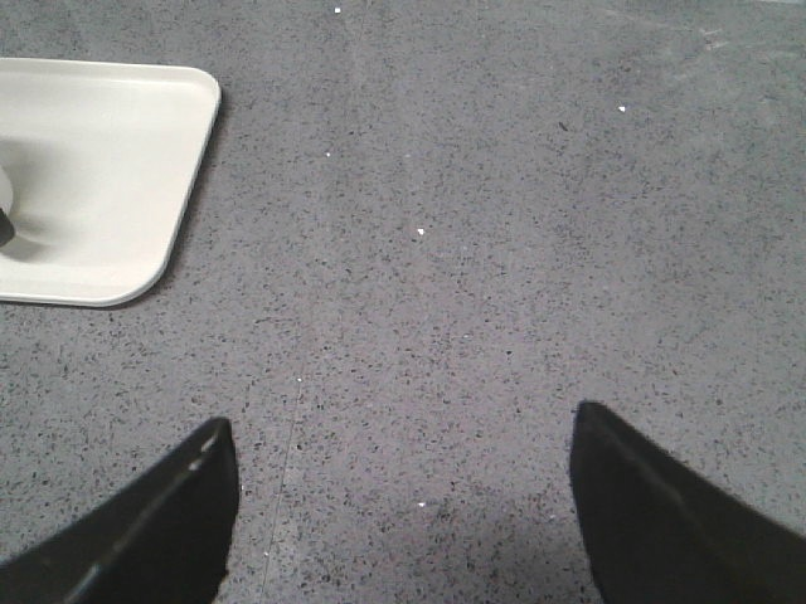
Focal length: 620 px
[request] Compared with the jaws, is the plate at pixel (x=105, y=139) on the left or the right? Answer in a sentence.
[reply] From the hand's current position, the plate at pixel (x=105, y=139) is to the left.
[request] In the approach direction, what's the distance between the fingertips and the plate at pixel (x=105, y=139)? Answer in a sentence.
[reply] The gripper's remaining advance to be level with the plate at pixel (x=105, y=139) is 0.368 meters.
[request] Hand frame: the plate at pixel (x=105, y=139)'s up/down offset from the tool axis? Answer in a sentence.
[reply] In the gripper frame, the plate at pixel (x=105, y=139)'s up/down displacement from the approach line is 0.012 meters up.
